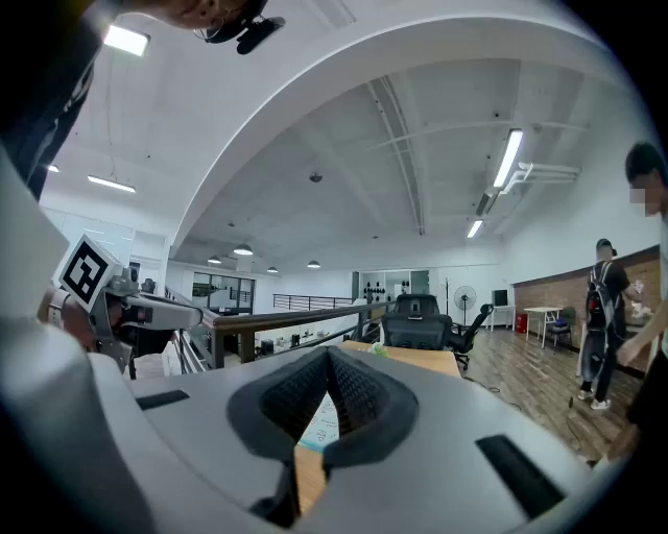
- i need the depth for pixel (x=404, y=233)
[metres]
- Roughly 5.432 metres.
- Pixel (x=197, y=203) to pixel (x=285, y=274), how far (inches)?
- That's roughly 209.0 inches.
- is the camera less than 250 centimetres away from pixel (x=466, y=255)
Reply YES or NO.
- NO.
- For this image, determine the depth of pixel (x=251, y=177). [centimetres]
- Somewhere near 272.4 centimetres.
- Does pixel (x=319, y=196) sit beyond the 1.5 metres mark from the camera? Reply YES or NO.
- YES.
